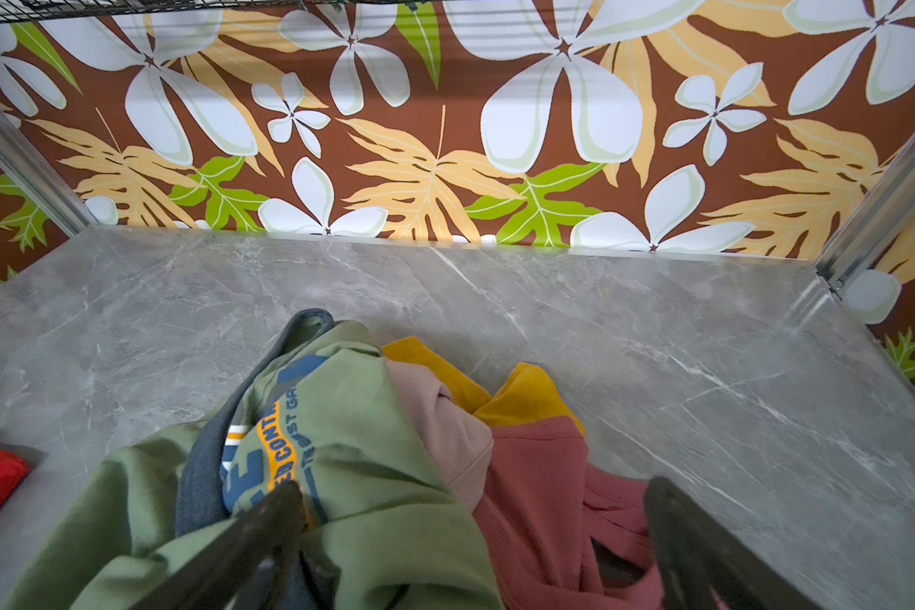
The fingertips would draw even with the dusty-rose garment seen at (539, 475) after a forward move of 3.6 inches.
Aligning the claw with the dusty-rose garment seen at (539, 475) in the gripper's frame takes 1.8 inches right and 4.2 inches down.
